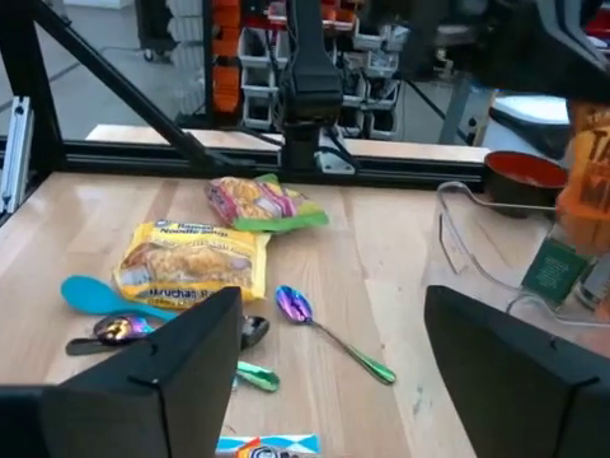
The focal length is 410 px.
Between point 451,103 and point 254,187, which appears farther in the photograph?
point 451,103

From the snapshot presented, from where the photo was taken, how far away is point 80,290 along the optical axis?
374 millimetres

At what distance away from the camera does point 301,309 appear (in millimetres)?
390

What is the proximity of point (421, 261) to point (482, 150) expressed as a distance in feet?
1.248

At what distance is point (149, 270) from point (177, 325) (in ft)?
1.054

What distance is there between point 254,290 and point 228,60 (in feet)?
7.565

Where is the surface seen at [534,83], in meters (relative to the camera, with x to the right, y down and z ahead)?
(0.143, -0.091, 0.259)

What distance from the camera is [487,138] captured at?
6.772 feet

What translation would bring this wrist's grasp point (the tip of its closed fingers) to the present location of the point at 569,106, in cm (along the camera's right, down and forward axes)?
(15.8, -9.5, 14.9)

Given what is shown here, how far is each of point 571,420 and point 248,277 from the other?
0.347m

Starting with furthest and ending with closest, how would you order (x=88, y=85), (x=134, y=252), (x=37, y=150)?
(x=88, y=85) > (x=37, y=150) > (x=134, y=252)

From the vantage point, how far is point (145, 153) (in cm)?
60.7

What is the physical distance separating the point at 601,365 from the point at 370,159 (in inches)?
24.05

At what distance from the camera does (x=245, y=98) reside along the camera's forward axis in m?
2.168

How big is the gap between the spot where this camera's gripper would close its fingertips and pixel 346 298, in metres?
0.319

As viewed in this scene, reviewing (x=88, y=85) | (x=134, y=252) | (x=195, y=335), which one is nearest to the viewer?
(x=195, y=335)

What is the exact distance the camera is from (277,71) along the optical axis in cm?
202.0

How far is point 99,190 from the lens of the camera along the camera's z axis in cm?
54.5

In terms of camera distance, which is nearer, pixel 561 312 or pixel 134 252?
pixel 134 252

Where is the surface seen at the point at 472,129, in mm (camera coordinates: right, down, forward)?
(978, -584, 2426)

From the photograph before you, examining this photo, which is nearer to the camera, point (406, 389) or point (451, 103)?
point (406, 389)

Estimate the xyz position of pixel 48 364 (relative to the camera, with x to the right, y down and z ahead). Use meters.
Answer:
(-0.207, 0.110, 0.323)

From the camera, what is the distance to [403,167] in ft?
2.158

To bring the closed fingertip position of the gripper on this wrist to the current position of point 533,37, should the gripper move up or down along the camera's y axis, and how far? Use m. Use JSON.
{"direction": "up", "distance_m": 0.134}

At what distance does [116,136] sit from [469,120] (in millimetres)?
2250

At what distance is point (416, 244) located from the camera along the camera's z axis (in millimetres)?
514

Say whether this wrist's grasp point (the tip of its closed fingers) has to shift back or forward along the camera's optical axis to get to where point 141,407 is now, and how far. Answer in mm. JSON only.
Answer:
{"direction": "back", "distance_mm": 57}
